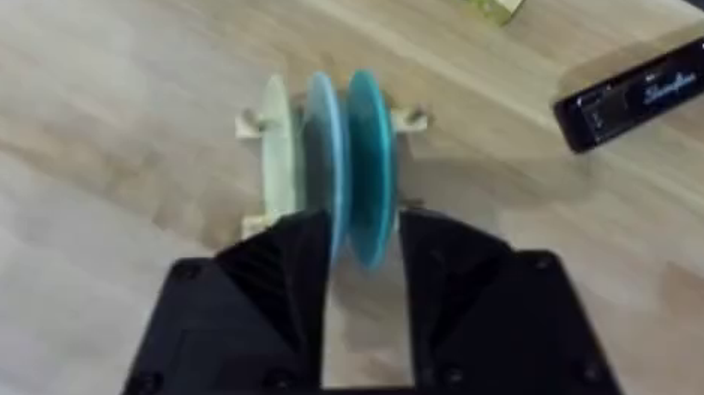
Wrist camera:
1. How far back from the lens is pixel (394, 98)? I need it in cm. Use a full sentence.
The depth of pixel (394, 98) is 38.0 cm.
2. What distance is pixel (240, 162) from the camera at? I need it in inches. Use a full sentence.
In camera coordinates, pixel (240, 162) has a depth of 14.7 in.
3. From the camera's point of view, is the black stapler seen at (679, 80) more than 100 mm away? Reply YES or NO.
YES
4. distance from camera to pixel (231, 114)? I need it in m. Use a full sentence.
From where the picture was taken, pixel (231, 114) is about 0.372 m away.
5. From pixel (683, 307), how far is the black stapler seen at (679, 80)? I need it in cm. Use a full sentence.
Taking depth into account, pixel (683, 307) and the black stapler seen at (679, 80) are 17.3 cm apart.
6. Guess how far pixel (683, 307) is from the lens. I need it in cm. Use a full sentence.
Pixel (683, 307) sits 39.9 cm from the camera.
